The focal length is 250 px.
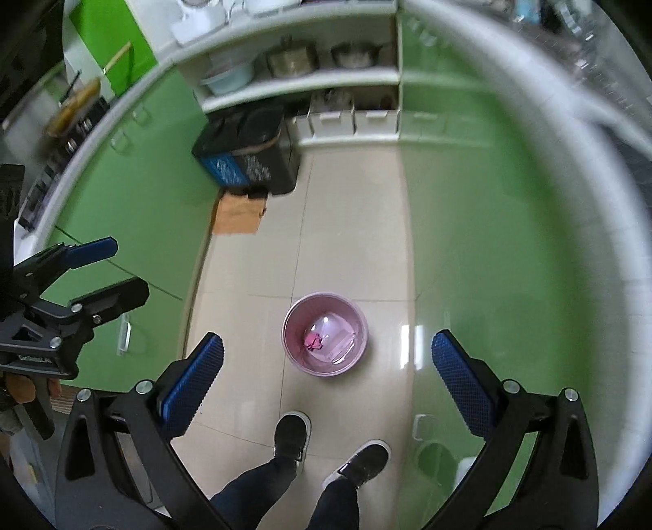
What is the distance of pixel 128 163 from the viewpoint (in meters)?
0.58

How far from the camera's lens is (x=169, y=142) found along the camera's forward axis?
76.3cm

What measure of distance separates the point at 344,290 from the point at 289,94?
0.99 meters

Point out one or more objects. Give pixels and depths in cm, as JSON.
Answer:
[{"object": "crumpled pink paper", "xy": [313, 341], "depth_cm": 74.3}]

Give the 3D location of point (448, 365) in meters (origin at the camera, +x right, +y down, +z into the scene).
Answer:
(0.052, 0.043, 0.091)

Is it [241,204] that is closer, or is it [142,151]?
[142,151]

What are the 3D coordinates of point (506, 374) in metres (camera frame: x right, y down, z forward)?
(0.177, 0.108, 0.182)

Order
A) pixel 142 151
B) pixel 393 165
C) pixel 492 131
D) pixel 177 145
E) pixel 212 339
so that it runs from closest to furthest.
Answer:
1. pixel 212 339
2. pixel 492 131
3. pixel 142 151
4. pixel 177 145
5. pixel 393 165

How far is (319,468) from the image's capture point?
666mm

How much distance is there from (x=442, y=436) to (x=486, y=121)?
19.97 inches

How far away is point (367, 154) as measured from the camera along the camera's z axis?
116.5 centimetres

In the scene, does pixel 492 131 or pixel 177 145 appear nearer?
pixel 492 131

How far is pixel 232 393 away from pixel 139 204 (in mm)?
775

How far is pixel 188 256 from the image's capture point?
0.97 metres

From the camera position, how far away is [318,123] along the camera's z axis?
3.446 feet

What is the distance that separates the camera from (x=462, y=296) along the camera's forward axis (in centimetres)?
34.5

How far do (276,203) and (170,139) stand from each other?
57.4 centimetres

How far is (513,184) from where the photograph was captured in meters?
0.18
